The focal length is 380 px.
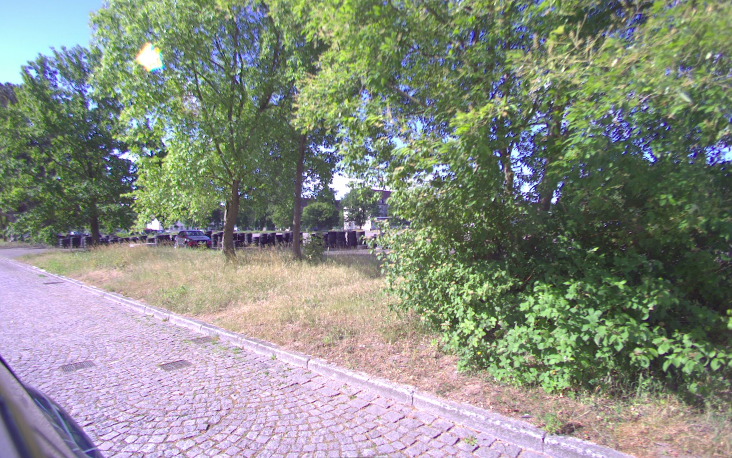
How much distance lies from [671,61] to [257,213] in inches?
581

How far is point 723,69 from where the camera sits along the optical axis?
83.9 inches

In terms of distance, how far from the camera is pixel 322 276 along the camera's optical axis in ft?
27.8

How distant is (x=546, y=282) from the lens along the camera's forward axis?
12.6 feet

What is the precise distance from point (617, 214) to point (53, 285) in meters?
14.2

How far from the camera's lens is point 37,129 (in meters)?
19.2

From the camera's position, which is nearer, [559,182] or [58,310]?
[559,182]

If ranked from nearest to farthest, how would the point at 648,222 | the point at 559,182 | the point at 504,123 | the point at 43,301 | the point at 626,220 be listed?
the point at 504,123, the point at 559,182, the point at 648,222, the point at 626,220, the point at 43,301

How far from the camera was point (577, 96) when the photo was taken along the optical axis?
2.63m

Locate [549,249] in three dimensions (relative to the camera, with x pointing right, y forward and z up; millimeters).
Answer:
(2164, 4350, -238)

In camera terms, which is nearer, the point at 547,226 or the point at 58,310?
the point at 547,226

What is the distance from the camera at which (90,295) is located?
9.44m

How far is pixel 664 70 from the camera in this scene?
2.11 metres

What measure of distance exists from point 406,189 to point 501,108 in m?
2.53

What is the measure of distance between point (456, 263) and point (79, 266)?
1426cm

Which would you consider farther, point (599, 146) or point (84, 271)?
point (84, 271)

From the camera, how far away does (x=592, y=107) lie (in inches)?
103

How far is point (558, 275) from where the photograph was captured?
377 centimetres

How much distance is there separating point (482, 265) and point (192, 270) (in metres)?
8.16

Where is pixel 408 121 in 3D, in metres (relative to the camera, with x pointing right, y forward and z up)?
(0.36, 2.88, 0.78)

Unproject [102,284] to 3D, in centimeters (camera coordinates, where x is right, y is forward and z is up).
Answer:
(-698, 1029, -149)

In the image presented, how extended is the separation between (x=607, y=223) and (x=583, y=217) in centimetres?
24

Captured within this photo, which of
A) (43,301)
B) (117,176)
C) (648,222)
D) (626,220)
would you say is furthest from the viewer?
(117,176)
